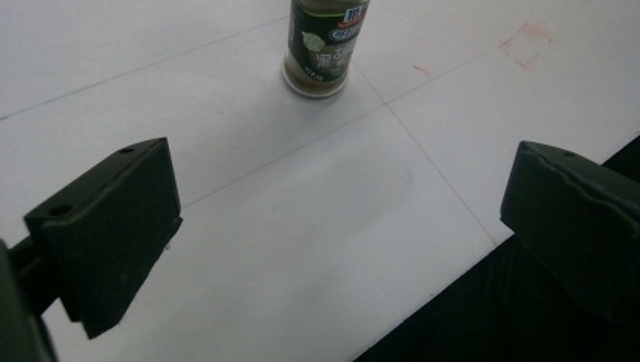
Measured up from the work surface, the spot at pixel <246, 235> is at 0.0 centimeters.
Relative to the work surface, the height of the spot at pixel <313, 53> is 3.4 centimeters.
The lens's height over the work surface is 16.3 centimeters.
